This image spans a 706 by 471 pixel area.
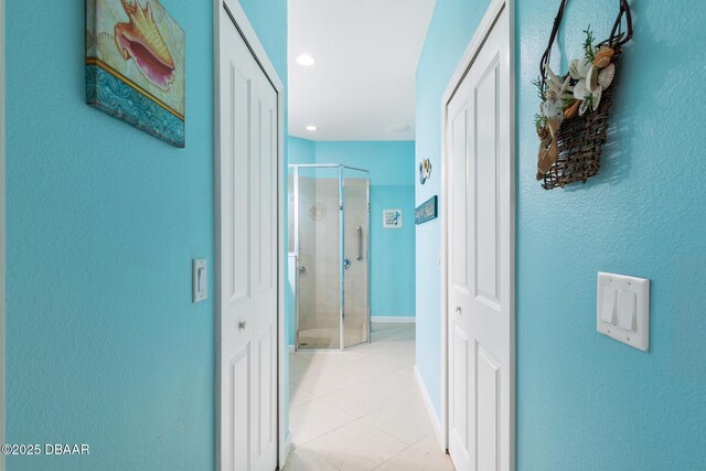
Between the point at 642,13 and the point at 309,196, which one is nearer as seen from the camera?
the point at 642,13

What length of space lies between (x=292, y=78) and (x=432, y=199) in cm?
177

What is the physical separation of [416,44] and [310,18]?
82 centimetres

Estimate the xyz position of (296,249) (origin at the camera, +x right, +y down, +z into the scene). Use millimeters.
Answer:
(-634, 160, 3889)

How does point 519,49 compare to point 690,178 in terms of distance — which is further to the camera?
point 519,49

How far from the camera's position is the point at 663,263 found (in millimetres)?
555

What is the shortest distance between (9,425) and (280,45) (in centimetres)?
191

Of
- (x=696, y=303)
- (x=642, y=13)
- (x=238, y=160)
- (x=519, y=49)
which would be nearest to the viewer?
(x=696, y=303)

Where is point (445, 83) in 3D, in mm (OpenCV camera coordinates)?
(522, -862, 1974)

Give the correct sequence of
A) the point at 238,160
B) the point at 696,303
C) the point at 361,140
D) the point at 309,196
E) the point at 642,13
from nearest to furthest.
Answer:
the point at 696,303 → the point at 642,13 → the point at 238,160 → the point at 309,196 → the point at 361,140

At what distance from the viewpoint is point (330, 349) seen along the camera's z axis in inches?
155

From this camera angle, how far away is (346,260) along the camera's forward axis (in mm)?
4223

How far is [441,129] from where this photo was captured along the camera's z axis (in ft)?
6.70

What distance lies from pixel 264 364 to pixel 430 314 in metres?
1.30

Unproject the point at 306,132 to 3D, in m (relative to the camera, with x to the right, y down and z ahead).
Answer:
(-0.62, -1.35, 4.60)

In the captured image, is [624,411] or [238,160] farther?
[238,160]

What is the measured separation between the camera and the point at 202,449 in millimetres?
1041

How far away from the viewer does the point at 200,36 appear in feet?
3.31

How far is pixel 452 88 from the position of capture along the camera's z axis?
1.79 m

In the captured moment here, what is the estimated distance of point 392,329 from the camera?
4.82 meters

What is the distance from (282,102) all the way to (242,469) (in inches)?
68.6

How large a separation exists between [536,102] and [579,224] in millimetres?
385

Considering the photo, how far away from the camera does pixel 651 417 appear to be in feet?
1.91
